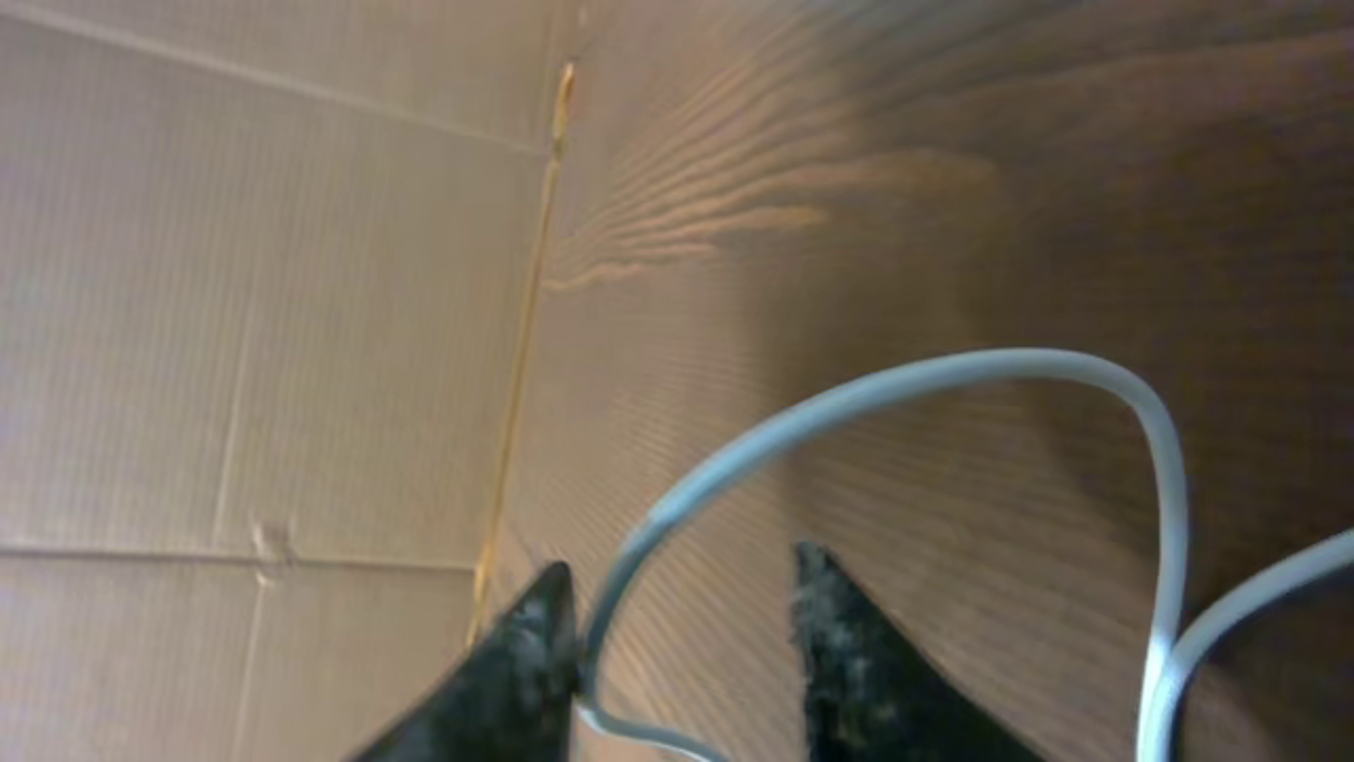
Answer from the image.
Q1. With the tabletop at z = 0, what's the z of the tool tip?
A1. 0.069 m.

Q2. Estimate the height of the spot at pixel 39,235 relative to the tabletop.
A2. 0.352 m.

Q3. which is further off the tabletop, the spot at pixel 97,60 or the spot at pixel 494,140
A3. The spot at pixel 97,60.

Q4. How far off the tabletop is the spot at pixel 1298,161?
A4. 0.000 m.

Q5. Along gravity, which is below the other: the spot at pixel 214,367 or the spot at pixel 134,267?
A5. The spot at pixel 214,367.

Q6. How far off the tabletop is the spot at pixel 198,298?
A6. 0.252 m.

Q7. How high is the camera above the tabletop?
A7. 0.110 m.

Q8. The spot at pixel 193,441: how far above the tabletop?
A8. 0.241 m.

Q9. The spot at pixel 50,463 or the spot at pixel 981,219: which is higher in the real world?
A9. The spot at pixel 50,463.

